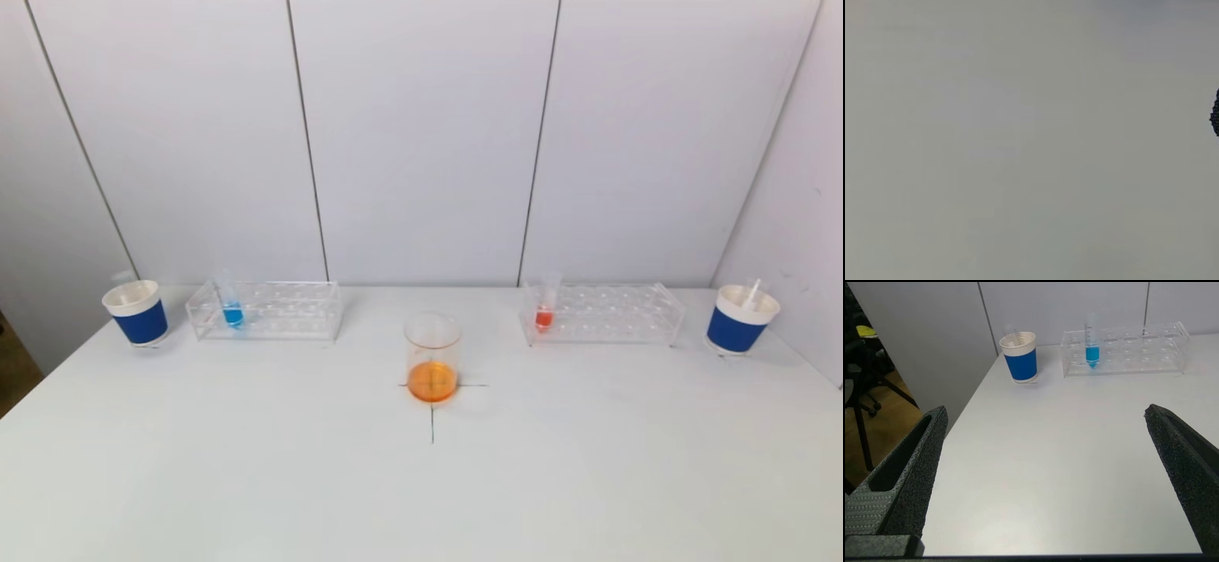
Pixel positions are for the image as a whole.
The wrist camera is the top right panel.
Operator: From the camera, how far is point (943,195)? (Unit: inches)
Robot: 11.4
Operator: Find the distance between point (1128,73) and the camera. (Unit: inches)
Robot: 15.7
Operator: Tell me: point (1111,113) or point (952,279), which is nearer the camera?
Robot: point (952,279)
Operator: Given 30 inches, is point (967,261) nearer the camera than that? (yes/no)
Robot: Yes
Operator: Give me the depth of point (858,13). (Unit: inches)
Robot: 17.4
